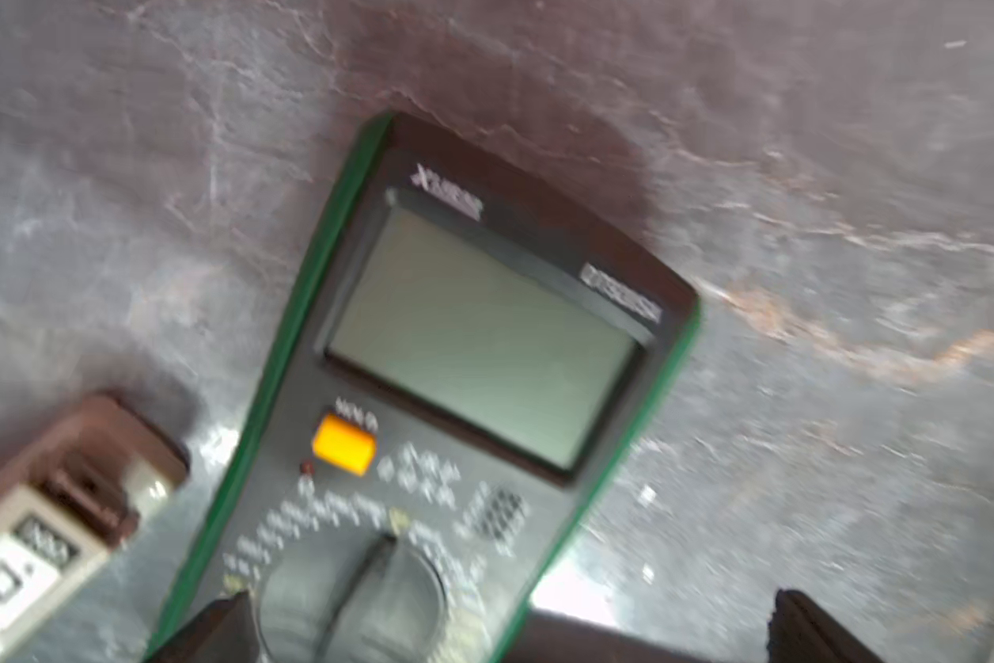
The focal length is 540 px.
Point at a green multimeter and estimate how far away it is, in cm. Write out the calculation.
Location: (483, 337)
Edge pixels: (251, 408), (548, 562)
Apparent size = √((548 − 251)² + (562 − 408)²) = 335 px
Actual size ≈ 8.0 cm
Depth = focal length × actual size ÷ apparent size = 540 × 8.0 ÷ 335 = 12.9 cm
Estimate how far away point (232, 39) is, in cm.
12.1
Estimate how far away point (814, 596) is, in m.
0.197
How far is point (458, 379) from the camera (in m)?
0.126
